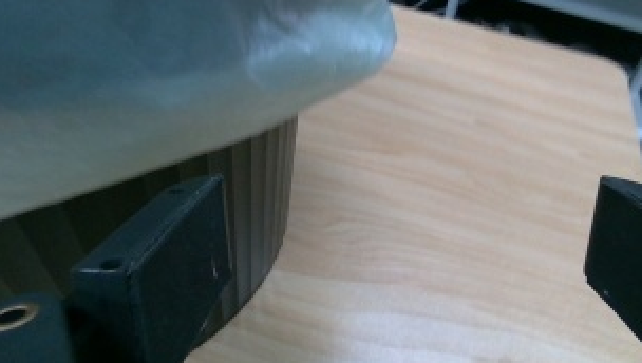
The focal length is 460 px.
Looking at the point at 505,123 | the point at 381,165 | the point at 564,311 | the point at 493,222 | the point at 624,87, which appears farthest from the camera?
the point at 624,87

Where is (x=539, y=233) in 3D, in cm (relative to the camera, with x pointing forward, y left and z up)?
(24.9, -12.3, -2.9)

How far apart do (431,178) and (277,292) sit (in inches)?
4.70

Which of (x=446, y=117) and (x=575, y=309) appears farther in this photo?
(x=446, y=117)

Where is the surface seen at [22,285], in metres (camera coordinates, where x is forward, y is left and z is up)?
(0.112, 0.068, -0.024)

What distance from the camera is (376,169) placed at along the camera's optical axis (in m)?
0.281

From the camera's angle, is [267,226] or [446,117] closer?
[267,226]

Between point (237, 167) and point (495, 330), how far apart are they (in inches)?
5.49

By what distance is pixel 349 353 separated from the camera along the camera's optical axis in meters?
0.196

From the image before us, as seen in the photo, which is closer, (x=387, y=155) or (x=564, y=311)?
(x=564, y=311)

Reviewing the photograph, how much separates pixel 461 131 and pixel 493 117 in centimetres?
3.6

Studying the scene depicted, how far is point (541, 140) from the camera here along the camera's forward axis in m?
0.313

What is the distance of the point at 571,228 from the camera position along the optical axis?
25.2 cm

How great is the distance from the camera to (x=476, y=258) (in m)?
0.234

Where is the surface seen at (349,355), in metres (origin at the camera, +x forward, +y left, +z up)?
(0.195, -0.012, -0.073)

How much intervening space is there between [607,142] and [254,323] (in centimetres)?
27.6

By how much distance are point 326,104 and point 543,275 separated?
0.600ft

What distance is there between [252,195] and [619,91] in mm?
356

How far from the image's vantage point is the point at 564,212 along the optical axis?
0.859 feet

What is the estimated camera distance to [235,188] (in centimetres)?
15.9

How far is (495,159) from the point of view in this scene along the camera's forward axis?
0.965ft

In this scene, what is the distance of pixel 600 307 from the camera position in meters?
0.215

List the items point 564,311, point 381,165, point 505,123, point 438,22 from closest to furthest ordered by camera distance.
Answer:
point 564,311 → point 381,165 → point 505,123 → point 438,22
